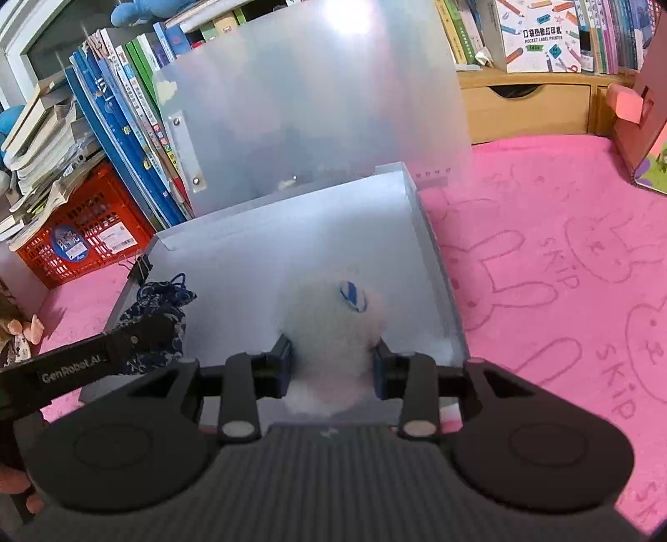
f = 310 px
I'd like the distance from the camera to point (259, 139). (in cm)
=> 30.7 cm
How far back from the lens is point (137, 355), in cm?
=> 15.5 cm
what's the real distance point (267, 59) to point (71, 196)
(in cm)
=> 32.9 cm
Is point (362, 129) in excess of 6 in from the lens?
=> yes
